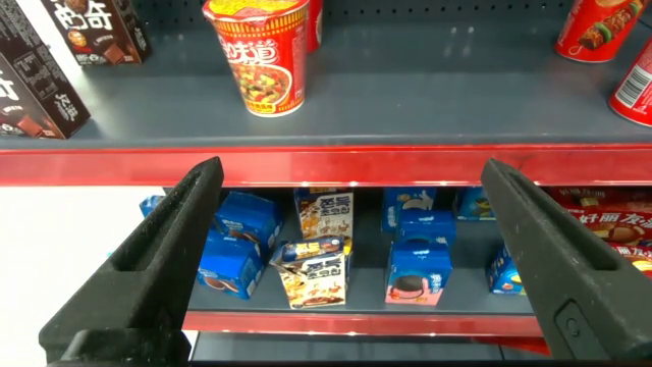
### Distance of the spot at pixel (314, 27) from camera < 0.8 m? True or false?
True.

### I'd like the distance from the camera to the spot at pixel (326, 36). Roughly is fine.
0.49 m.

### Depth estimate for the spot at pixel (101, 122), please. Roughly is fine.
0.36 m.

